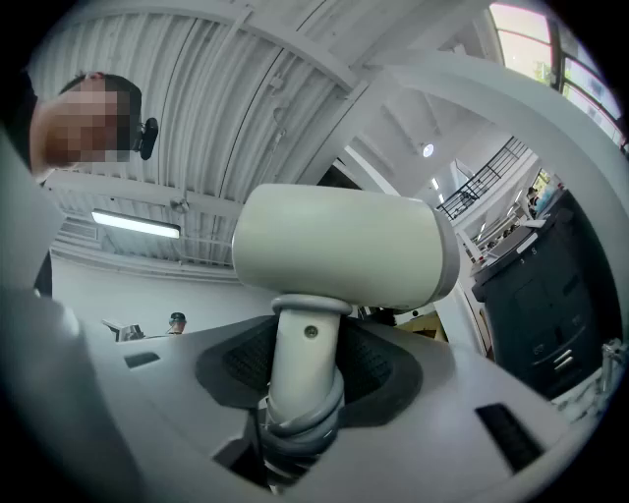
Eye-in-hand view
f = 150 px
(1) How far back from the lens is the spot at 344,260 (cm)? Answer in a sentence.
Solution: The depth is 6.4 centimeters.
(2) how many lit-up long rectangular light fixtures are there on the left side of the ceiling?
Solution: just one
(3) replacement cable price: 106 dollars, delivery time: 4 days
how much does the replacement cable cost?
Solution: the replacement cable costs 106 dollars.
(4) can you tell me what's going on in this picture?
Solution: it's a fisheye view from a robot in a big indoor space with a white corrugated ceiling, showing a pale rounded cylinder part in the middle, a person with a blurred face at the upper left and a big dark bin on the right.
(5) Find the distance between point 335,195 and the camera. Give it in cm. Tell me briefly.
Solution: Depth: 7.5 centimeters.
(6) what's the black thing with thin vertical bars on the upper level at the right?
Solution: a railing
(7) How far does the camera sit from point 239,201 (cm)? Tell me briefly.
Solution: 169.2 centimeters or so.
